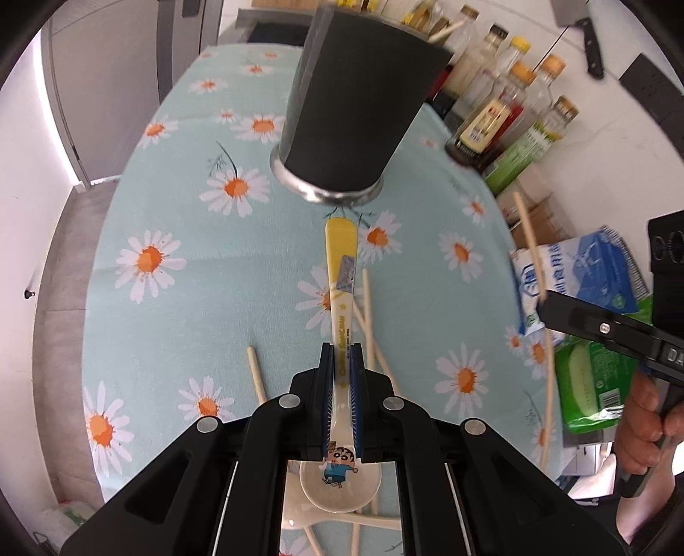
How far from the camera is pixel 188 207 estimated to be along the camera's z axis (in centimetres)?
18.8

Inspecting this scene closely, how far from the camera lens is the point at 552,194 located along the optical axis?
25.2 centimetres

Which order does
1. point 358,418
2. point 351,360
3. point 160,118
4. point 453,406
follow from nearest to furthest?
point 358,418 < point 351,360 < point 453,406 < point 160,118

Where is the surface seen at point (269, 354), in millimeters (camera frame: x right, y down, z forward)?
(-49, 45, 166)

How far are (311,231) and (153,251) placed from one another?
0.13 metres

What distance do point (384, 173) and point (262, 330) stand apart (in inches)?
8.51

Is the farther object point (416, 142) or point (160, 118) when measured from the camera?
point (416, 142)

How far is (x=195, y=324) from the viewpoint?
6.18 inches

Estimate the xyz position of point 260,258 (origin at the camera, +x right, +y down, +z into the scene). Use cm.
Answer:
(-6.2, -2.1, 19.1)

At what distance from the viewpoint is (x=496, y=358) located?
22.3 centimetres

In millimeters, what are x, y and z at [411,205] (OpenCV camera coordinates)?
(72, -87, 269)

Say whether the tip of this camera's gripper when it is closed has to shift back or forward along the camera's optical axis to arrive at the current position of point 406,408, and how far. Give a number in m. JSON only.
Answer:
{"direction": "back", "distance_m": 0.054}

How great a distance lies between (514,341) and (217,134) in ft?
1.30

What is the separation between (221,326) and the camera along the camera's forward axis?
163 mm

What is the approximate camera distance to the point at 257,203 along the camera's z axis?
0.689ft

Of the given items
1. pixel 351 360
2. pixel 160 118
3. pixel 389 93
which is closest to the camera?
pixel 351 360

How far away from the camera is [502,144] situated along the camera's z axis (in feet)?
1.02

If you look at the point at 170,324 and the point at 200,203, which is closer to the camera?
the point at 170,324

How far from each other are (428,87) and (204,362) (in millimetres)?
247

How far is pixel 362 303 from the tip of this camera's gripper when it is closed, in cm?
7.6

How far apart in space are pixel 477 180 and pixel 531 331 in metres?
0.24

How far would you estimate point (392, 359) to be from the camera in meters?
0.19

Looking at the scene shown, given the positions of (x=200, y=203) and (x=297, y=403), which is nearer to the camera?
(x=297, y=403)

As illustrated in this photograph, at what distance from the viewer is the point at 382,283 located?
0.21 meters

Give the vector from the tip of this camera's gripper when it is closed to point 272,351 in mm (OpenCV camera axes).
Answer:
(-47, 9, 36)

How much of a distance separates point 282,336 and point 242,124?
246 mm

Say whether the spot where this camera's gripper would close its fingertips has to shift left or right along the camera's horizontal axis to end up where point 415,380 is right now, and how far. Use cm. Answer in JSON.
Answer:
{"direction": "right", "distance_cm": 5.6}
